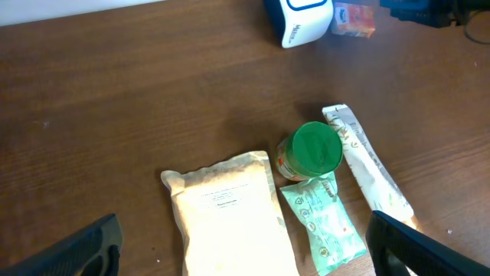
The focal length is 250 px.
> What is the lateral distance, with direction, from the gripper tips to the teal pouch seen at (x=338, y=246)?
The off-center distance of the teal pouch seen at (x=338, y=246) from the gripper centerline is 4.8in to the right.
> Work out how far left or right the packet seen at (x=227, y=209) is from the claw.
Lining my fingers up with the packet seen at (x=227, y=209) takes a sideways move of 0.9in to the left.
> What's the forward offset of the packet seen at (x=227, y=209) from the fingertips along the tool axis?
Along the gripper's pointing direction, the packet seen at (x=227, y=209) lies ahead of the fingertips by 7.1in.
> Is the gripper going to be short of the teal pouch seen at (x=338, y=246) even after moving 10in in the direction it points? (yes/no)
no
